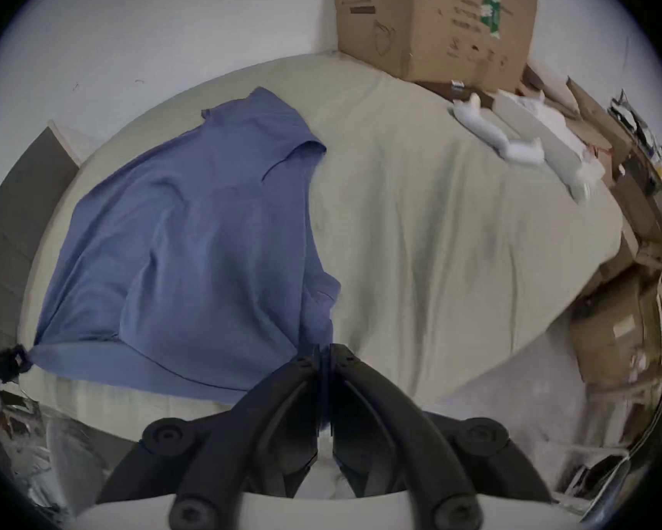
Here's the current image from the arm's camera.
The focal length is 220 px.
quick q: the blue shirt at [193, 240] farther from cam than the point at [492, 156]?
Nope
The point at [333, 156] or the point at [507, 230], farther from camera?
My answer is the point at [333, 156].
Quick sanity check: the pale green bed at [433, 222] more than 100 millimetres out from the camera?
Yep
